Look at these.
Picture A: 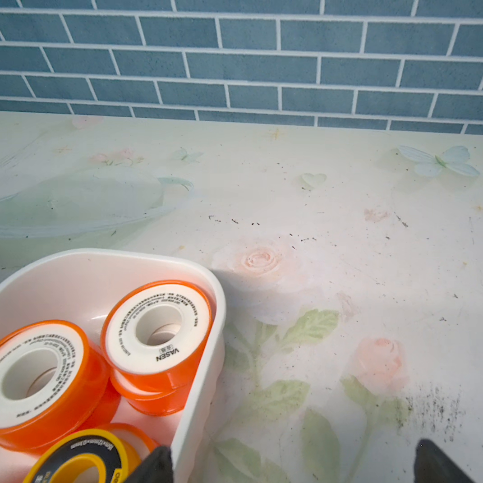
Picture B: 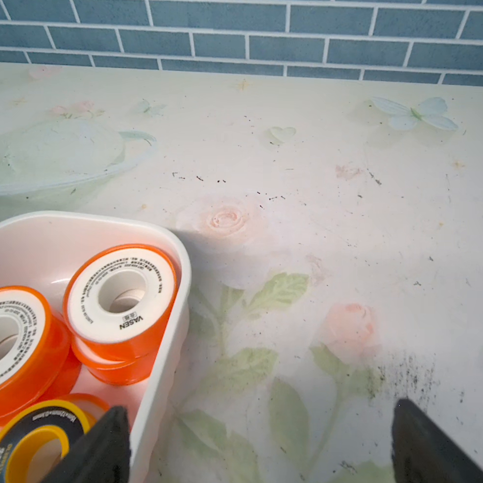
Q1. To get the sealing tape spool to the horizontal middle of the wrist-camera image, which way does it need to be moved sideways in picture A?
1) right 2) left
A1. 1

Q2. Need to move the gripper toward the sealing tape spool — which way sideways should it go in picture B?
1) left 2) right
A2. 1

